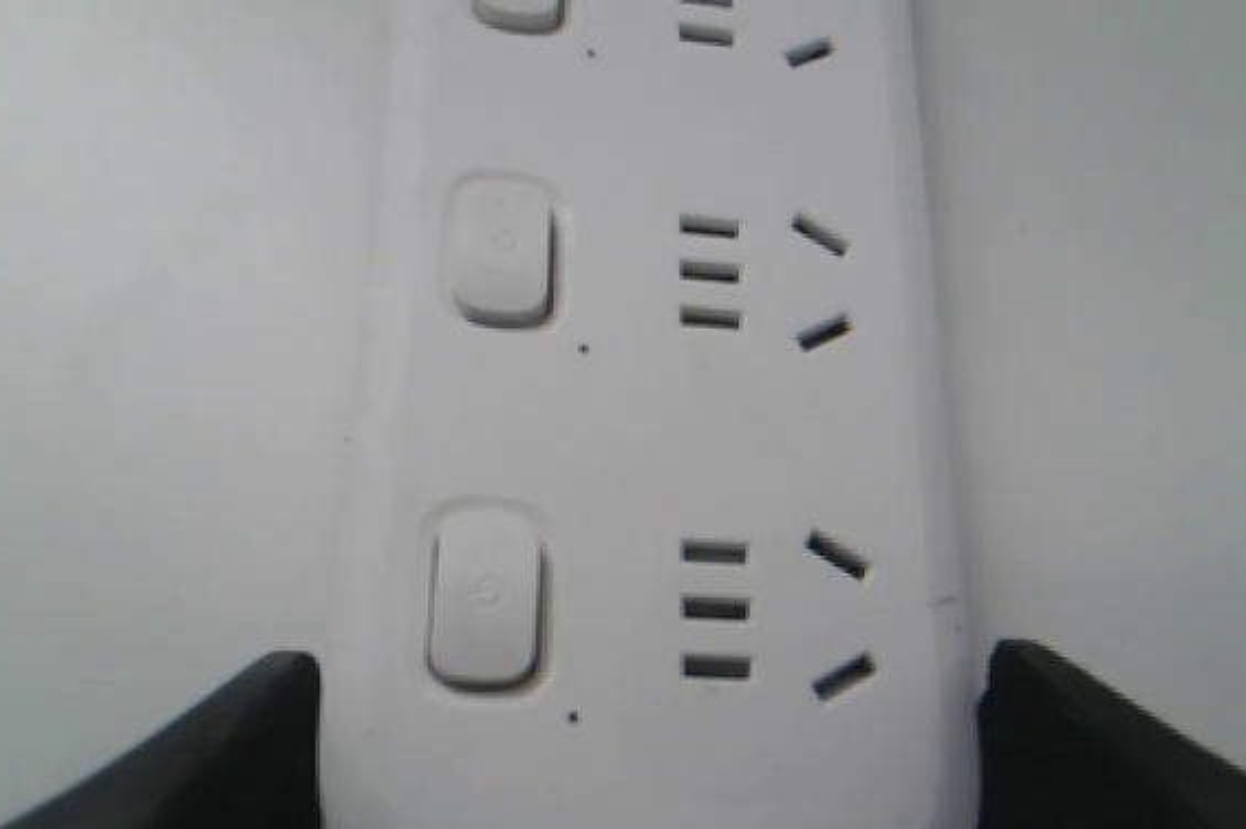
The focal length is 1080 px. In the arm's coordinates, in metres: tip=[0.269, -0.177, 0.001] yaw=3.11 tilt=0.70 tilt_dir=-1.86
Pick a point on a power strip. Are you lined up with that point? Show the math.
Power strip: pixel (647, 693)
Spot straight below the gripper: (655, 769)
Offset right in the image ≈ -0.002 m
Offset up in the image ≈ 0.007 m
Image right, in the arm's axes = (cos(yaw), sin(yaw)) = (cos(3.11), sin(3.11)) = (-1.000, 0.032)
Image up, in the arm's axes = (-sin(yaw), cos(yaw)) = (-0.032, -1.000)
Move = offset right · image right + offset up · image up = -0.002 · (-1.000, 0.032) + 0.007 · (-0.032, -1.000) = (0.002, -0.007) m
New position = tip + move = (0.269, -0.177) + (0.002, -0.007) = (0.271, -0.184) m
Length of the move = √(0.002² + (-0.007)²) = 0.007 m
Lined up (within 0.02 m)? 0.007 < 0.02, so yes
